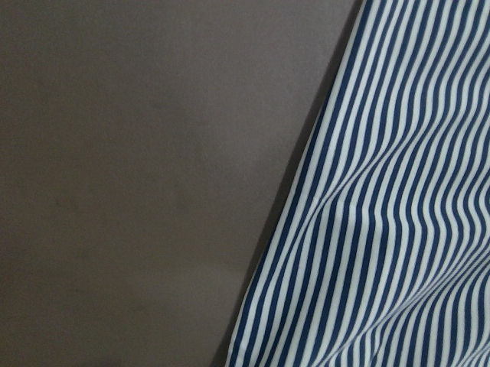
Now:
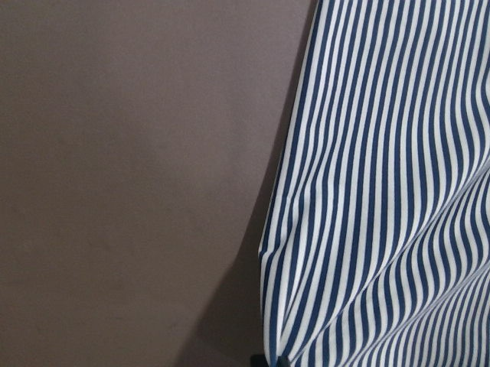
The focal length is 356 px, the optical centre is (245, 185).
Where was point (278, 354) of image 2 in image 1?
out of view
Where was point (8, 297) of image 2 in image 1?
out of view
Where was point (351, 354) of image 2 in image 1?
out of view
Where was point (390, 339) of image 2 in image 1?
out of view
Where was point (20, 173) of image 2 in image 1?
out of view
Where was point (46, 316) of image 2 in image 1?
out of view
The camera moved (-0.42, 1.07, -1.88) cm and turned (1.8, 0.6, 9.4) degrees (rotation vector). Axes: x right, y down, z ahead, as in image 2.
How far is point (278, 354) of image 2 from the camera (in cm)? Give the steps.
Same point in image 1: out of view, so can't triangulate
Depth by eye ≈ 16.2 cm
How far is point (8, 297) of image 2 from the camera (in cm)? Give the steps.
Same point in image 1: out of view, so can't triangulate
Depth by eye ≈ 16.9 cm
